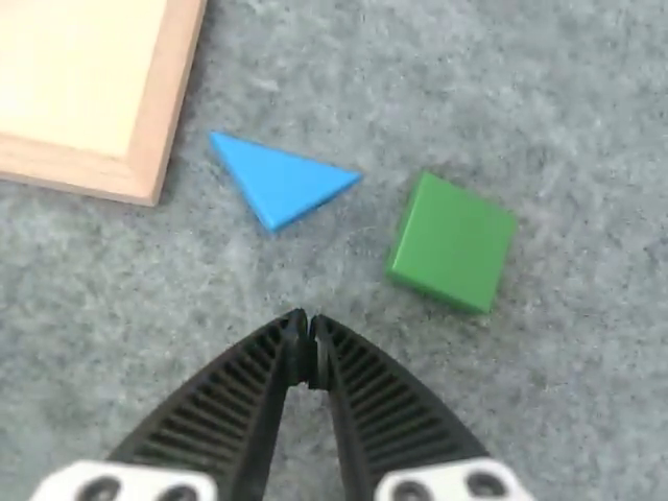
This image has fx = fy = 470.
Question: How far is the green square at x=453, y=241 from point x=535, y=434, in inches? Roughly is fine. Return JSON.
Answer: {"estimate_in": 3}

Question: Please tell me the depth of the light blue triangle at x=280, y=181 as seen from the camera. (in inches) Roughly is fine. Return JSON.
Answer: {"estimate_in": 6}

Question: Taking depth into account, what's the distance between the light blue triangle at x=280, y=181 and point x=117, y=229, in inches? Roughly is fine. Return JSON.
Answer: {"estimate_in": 2}

